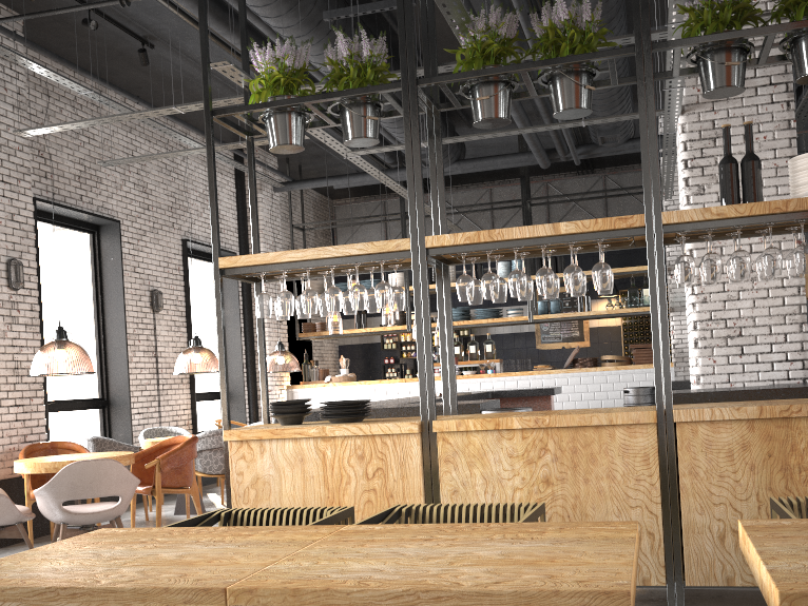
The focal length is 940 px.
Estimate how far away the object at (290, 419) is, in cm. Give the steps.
Endpoints: (273, 415), (311, 412)
Physical size ≈ 22.6 cm
Size in the image = sqrt((311 - 273)^2 + (415 - 412)^2) = 38 px
Depth = focal length * physical size / size in the image = 940 * 22.6 / 38 = 559.1 cm
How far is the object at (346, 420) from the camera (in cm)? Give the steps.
Endpoints: (321, 421), (365, 418)
Physical size ≈ 25.8 cm
Size in the image = sqrt((365 - 321)^2 + (421 - 418)^2) = 44 px
Depth = focal length * physical size / size in the image = 940 * 25.8 / 44 = 551.2 cm
